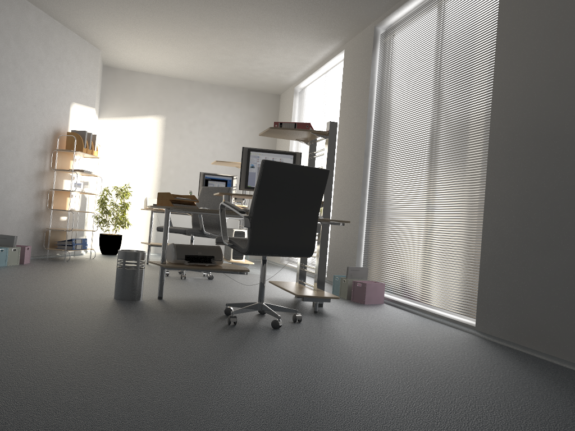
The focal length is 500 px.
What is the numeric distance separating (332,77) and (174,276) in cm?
344

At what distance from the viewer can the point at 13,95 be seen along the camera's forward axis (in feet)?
18.4

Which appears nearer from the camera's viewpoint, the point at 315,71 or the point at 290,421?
the point at 290,421

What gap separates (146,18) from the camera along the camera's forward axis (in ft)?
19.5

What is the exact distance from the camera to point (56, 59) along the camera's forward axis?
20.7 feet

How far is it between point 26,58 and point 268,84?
12.2ft

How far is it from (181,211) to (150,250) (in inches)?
113

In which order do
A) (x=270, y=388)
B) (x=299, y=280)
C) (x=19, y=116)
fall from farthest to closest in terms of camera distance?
(x=19, y=116) → (x=299, y=280) → (x=270, y=388)

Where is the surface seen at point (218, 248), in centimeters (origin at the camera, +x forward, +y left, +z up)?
(419, 58, -28)

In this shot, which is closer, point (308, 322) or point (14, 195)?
point (308, 322)

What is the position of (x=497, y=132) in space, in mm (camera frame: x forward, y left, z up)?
(3480, -1466, 579)

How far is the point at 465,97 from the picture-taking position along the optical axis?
156 inches

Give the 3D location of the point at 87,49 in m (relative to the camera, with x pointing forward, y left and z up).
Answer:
(6.94, 2.79, 2.31)

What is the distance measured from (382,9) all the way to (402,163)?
1.70 metres

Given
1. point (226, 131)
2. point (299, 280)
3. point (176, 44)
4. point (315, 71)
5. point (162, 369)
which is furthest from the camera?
point (226, 131)

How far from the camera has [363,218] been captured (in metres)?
5.46

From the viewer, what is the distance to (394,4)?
16.6 ft

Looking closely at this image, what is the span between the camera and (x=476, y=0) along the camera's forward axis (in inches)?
155

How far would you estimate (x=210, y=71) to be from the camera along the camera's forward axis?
7861 millimetres

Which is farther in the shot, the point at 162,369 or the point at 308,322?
the point at 308,322

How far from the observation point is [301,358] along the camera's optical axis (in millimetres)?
2492

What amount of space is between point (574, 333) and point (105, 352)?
2.47 m

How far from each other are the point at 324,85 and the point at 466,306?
13.9ft
